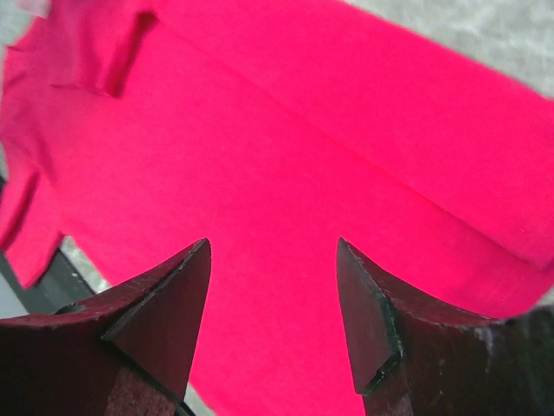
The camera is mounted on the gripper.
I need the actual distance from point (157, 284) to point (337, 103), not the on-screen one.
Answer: That's roughly 209 mm.
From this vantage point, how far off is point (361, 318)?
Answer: Around 99 mm.
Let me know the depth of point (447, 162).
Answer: That's 227 mm.
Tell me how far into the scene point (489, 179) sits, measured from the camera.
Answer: Maybe 215 mm.
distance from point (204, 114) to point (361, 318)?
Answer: Roughly 276 mm in a straight line.
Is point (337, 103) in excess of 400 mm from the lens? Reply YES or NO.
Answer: NO
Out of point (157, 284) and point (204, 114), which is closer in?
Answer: Point (157, 284), I think.
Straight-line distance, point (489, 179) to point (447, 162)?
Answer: Close to 28 mm.
